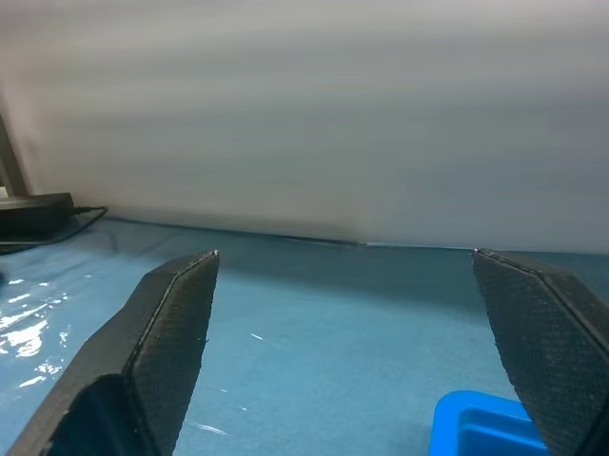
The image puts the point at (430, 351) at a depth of 35.4 centimetres.
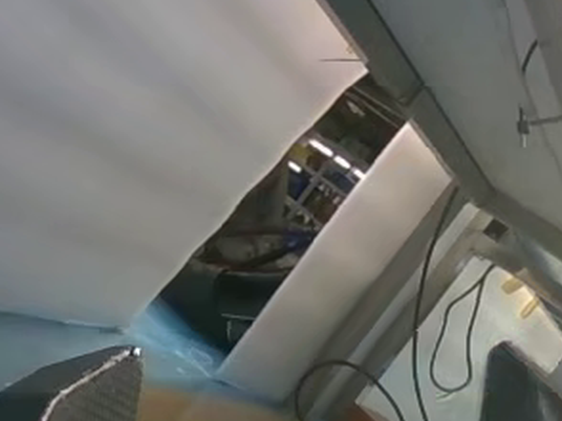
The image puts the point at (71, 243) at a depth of 74.5 centimetres.
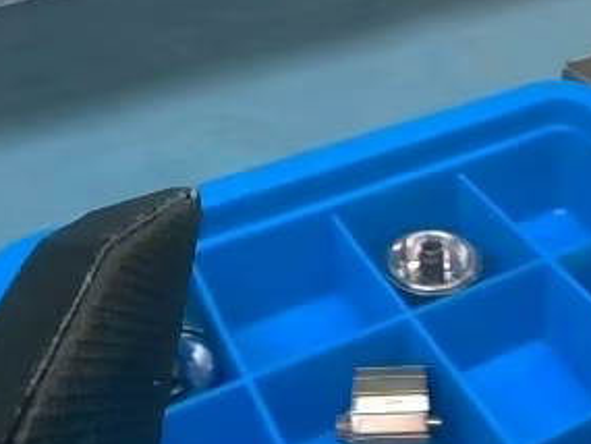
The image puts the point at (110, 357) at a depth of 7.9 centimetres.
